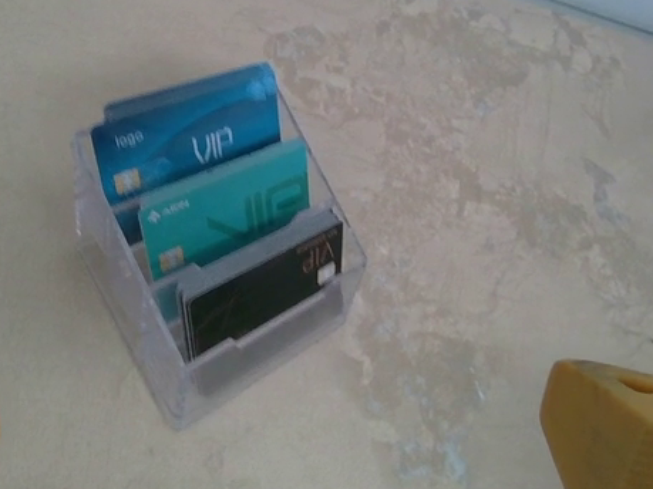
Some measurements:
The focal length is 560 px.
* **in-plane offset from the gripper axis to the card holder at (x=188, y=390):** Left by 2.9 centimeters, then down by 10.0 centimeters
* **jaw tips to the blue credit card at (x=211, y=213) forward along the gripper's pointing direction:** 13.8 centimeters
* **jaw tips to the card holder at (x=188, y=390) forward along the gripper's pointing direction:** 9.6 centimeters
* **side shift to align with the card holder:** Left by 2.9 centimeters
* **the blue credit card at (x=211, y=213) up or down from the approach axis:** Down
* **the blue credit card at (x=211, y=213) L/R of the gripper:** Left
